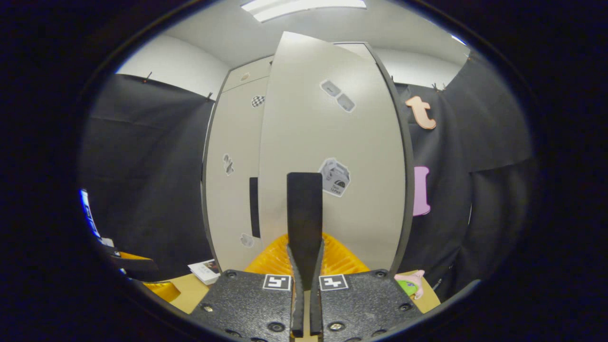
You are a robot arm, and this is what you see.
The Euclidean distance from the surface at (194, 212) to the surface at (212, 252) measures 66.2 centimetres.
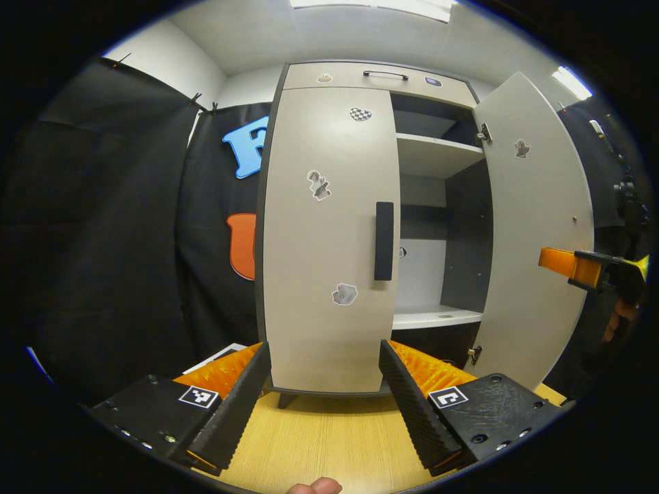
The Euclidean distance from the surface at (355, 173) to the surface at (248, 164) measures 63.5 centimetres.
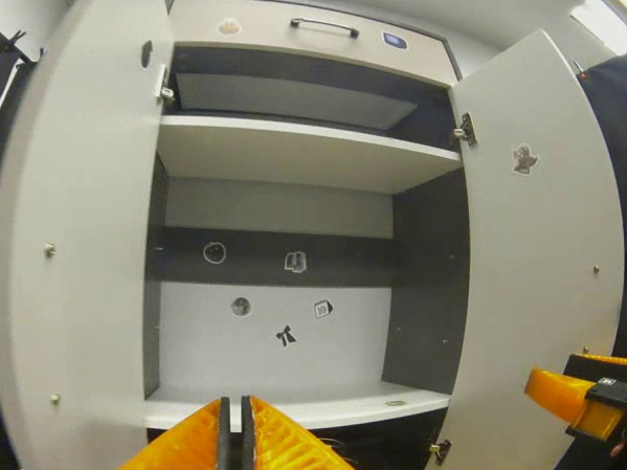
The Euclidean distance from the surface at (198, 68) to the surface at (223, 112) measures 17.5 centimetres.
